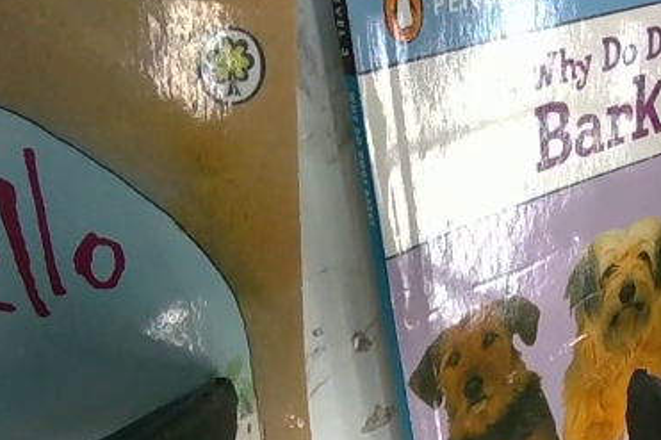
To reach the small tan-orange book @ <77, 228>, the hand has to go left.
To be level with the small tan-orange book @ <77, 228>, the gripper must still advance 0.6 cm.
